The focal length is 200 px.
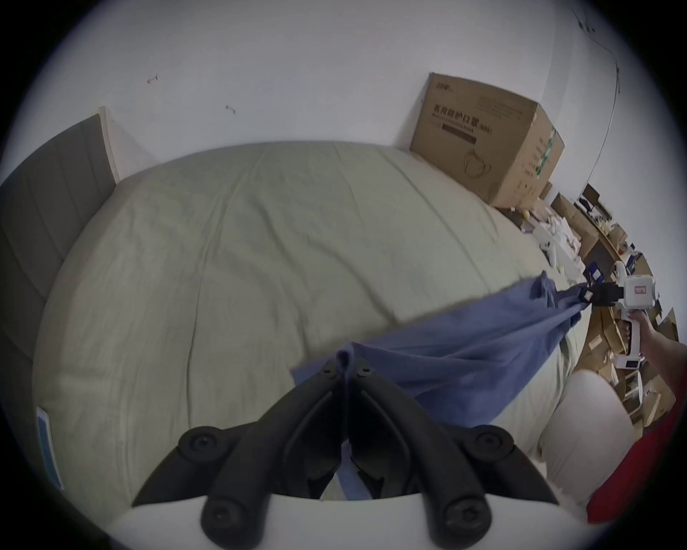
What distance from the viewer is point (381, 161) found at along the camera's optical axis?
0.690 m

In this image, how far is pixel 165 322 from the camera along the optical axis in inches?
7.58

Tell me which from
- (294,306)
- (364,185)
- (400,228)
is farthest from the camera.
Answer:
(364,185)

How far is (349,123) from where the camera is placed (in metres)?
0.787

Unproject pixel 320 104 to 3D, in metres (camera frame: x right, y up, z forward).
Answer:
(-0.101, 0.732, 0.678)

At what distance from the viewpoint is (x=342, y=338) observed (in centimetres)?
22.6

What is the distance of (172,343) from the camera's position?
0.179 meters

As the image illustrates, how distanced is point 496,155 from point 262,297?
0.902m

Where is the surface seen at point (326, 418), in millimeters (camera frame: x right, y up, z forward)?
(-7, -59, 70)

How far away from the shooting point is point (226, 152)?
23.94 inches

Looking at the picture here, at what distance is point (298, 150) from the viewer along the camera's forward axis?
25.89 inches

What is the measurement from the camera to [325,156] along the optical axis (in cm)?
62.9

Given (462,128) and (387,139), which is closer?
(462,128)

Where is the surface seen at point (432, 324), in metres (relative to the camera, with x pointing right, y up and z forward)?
(0.117, -0.065, 0.248)

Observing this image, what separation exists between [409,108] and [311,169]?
0.752m

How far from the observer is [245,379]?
17.8cm

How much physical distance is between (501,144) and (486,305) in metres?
0.693

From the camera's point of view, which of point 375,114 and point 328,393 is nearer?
point 328,393

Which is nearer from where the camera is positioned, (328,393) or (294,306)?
(328,393)

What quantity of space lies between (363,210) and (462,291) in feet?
0.824

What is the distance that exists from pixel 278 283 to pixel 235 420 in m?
0.174

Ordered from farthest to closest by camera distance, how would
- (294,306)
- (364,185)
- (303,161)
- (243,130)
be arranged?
(243,130)
(303,161)
(364,185)
(294,306)

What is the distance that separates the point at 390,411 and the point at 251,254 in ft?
0.935
